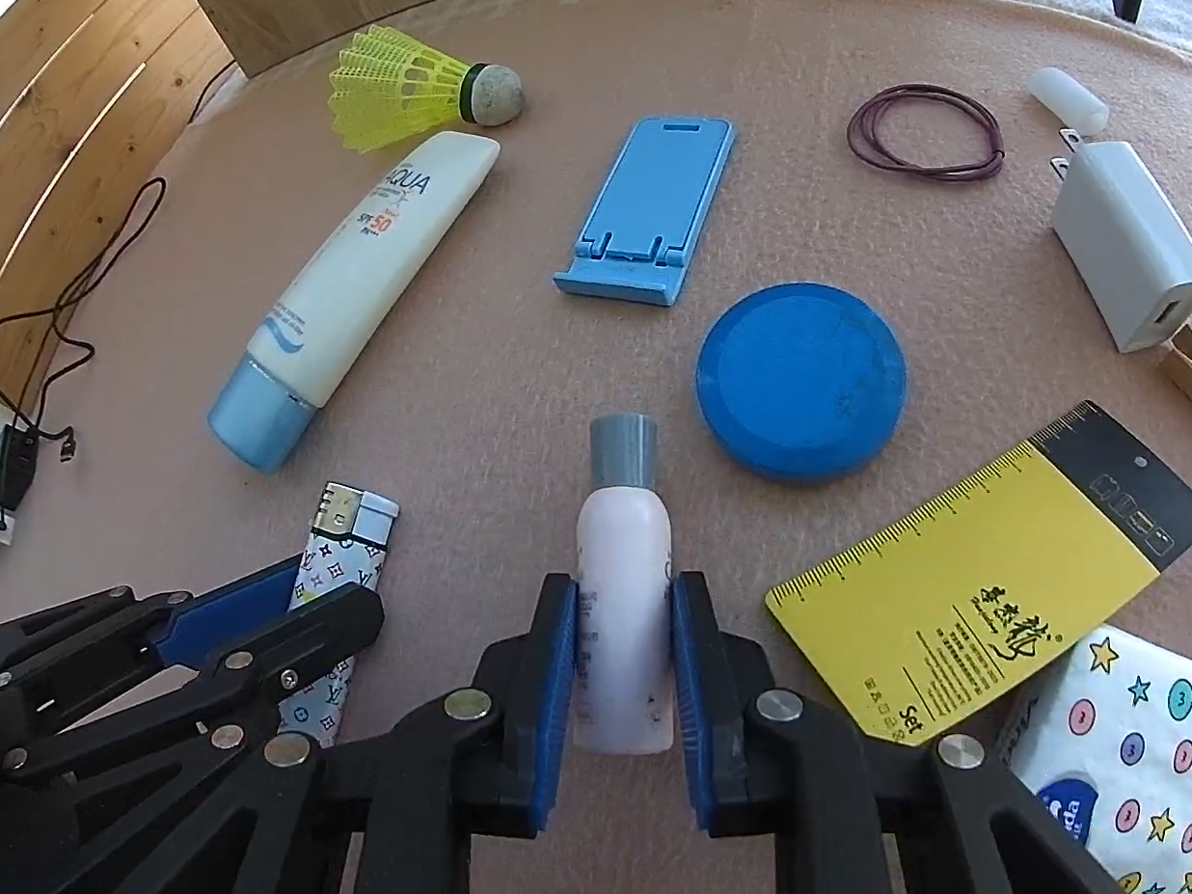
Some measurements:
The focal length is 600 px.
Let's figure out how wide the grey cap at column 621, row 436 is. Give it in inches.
0.6 in

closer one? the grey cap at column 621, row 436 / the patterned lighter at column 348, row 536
the grey cap

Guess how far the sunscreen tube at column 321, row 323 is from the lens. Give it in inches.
6.8 in

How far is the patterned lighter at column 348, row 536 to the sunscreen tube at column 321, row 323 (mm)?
70 mm

